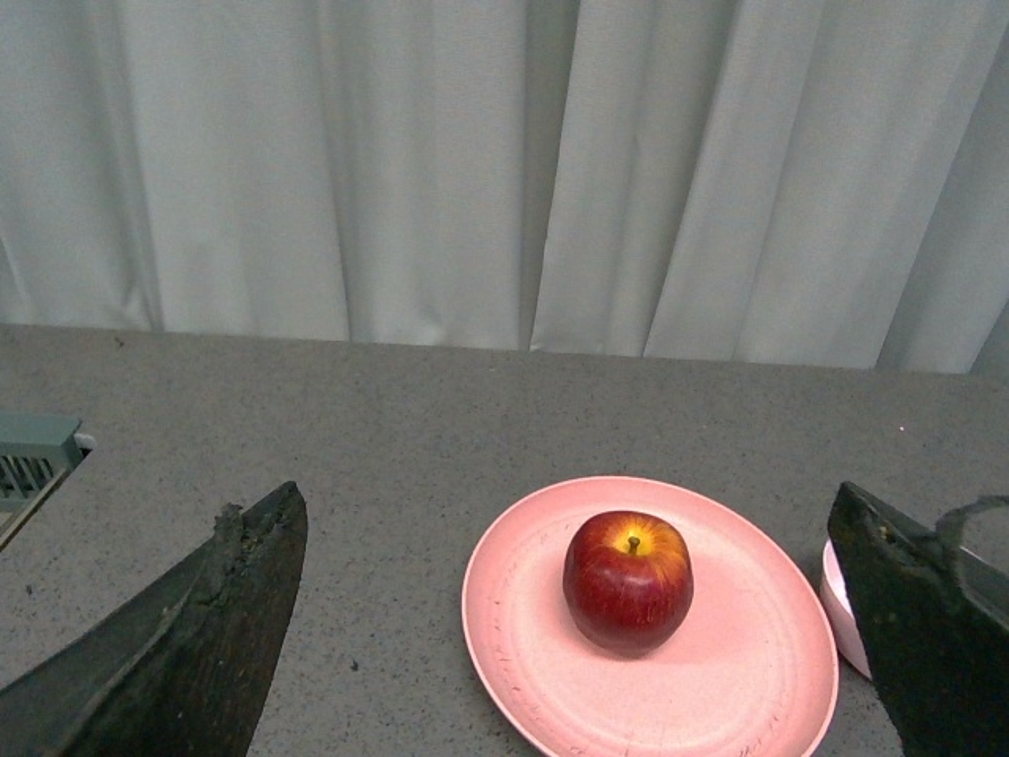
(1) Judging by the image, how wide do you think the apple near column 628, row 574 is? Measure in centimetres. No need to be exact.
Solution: Around 7 centimetres across.
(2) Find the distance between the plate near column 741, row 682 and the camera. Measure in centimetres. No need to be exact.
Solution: The camera is 38 centimetres from the plate near column 741, row 682.
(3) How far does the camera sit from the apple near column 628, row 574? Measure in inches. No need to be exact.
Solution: It's about 14 inches away.
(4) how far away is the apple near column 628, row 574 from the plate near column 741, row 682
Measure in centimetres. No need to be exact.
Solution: It comes to 11 centimetres.
